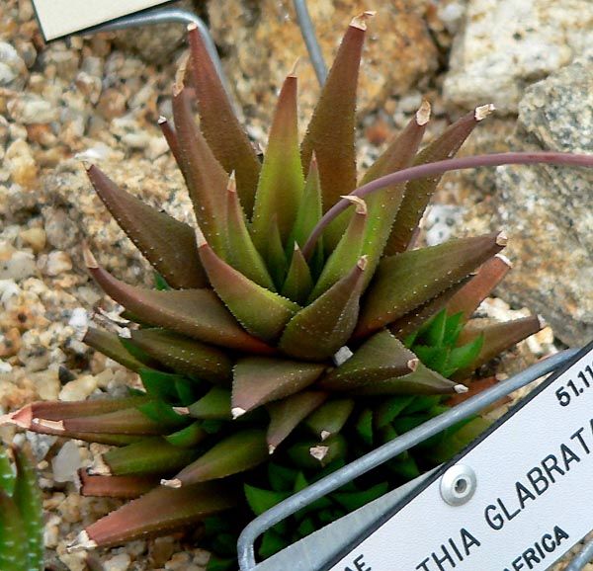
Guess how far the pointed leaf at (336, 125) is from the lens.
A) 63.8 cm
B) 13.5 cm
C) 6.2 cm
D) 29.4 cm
D
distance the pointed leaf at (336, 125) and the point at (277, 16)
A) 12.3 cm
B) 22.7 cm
A
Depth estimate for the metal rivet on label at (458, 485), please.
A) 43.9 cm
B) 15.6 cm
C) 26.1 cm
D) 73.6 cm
C
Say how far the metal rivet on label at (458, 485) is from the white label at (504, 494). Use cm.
1.0 cm
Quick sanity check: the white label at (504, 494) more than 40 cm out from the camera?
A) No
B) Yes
A
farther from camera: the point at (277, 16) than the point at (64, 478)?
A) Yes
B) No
A
